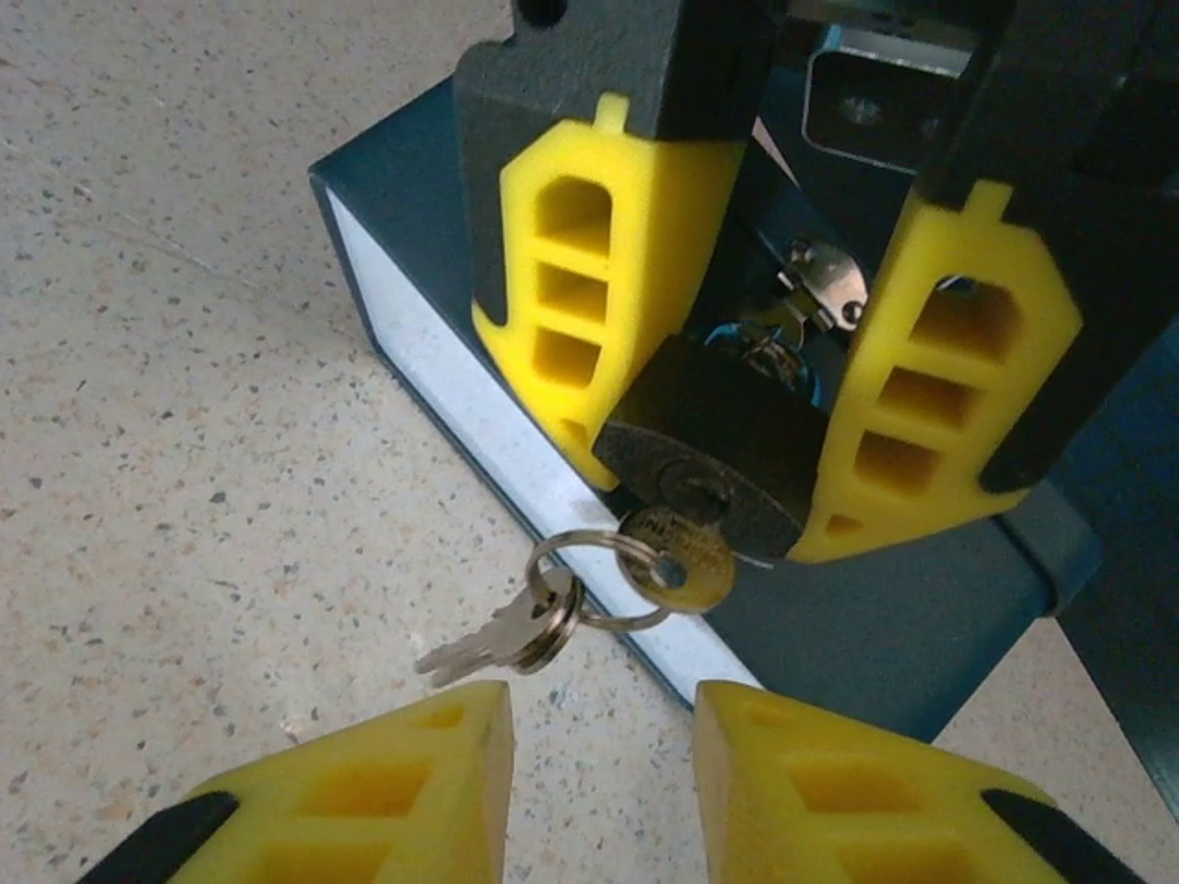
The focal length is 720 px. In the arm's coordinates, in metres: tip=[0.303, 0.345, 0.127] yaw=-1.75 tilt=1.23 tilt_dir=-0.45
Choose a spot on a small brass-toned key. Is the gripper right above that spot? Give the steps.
Small brass-toned key: at (682, 557)
Spot straight below the gripper: (302, 854)
Offset right in the image ≈ 0.010 m
Offset up in the image ≈ 0.023 m
Image right, in the arm's axes = (cos(yaw), sin(yaw)) = (cos(-1.75), sin(-1.75)) = (-0.178, -0.984)
Image up, in the arm's axes = (-sin(yaw), cos(yaw)) = (0.984, -0.178)
Move = offset right · image right + offset up · image up = 0.010 · (-0.178, -0.984) + 0.023 · (0.984, -0.178) = (0.021, -0.014) m
New position = tip + move = (0.303, 0.345) + (0.021, -0.014) = (0.324, 0.331) m
Length of the move = √(0.021² + (-0.014)²) = 0.025 m
Lined up (within 0.02 m)? 0.025 ≥ 0.02, so no
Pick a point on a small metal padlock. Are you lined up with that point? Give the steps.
Small metal padlock: at (710, 433)
Spot straight below the gripper: (302, 854)
Offset right in the image ≈ 0.000 m
Offset up in the image ≈ 0.030 m
Image right, in the arm's axes = (cos(yaw), sin(yaw)) = (cos(-1.75), sin(-1.75)) = (-0.178, -0.984)
Image up, in the arm's axes = (-sin(yaw), cos(yaw)) = (0.984, -0.178)
Move = offset right · image right + offset up · image up = 0.000 · (-0.178, -0.984) + 0.030 · (0.984, -0.178) = (0.030, -0.005) m
New position = tip + move = (0.303, 0.345) + (0.030, -0.005) = (0.333, 0.340) m
Length of the move = √(0.030² + (-0.005)²) = 0.030 m
Lined up (within 0.02 m)? 0.030 ≥ 0.02, so no
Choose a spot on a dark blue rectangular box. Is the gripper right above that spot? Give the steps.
Dark blue rectangular box: at (922, 645)
Spot straight below the gripper: (302, 854)
Offset right in the image ≈ 0.082 m
Offset up in the image ≈ 0.031 m
Image right, in the arm's axes = (cos(yaw), sin(yaw)) = (cos(-1.75), sin(-1.75)) = (-0.178, -0.984)
Image up, in the arm's axes = (-sin(yaw), cos(yaw)) = (0.984, -0.178)
Move = offset right · image right + offset up · image up = 0.082 · (-0.178, -0.984) + 0.031 · (0.984, -0.178) = (0.016, -0.086) m
New position = tip + move = (0.303, 0.345) + (0.016, -0.086) = (0.319, 0.259) m
Length of the move = √(0.016² + (-0.086)²) = 0.087 m
Lined up (within 0.02 m)? 0.087 ≥ 0.02, so no
